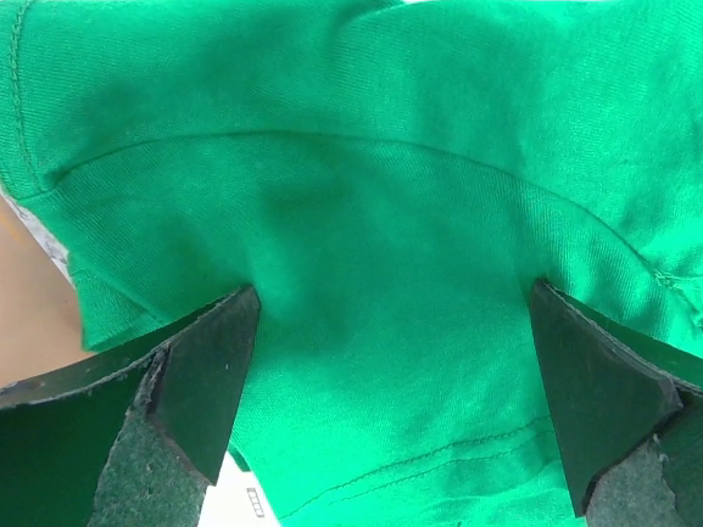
Would you say the stitched hem located at <402, 464> is less than 10 cm from the gripper's fingertips?
Yes.
